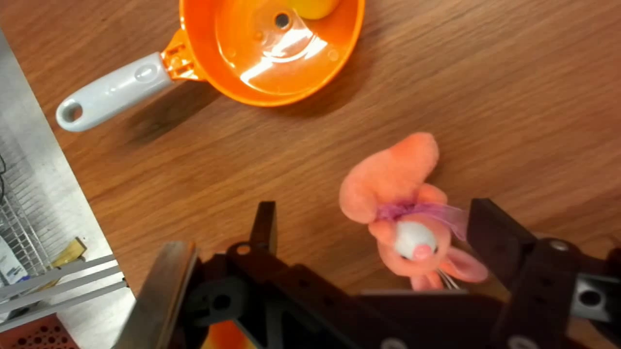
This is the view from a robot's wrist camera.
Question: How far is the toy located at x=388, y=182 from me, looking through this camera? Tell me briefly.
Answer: I'd say 0.178 metres.

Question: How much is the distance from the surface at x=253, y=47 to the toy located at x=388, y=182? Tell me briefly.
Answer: Straight line: 0.105 metres.

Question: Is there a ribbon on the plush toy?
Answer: Yes, there is.

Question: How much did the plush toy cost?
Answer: Can't tell from the photo.

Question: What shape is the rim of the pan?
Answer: Round

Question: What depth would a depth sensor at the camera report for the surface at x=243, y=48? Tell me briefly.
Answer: The camera is 0.199 metres from the surface at x=243, y=48.

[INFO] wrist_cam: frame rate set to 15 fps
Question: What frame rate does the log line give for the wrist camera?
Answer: 15 fps

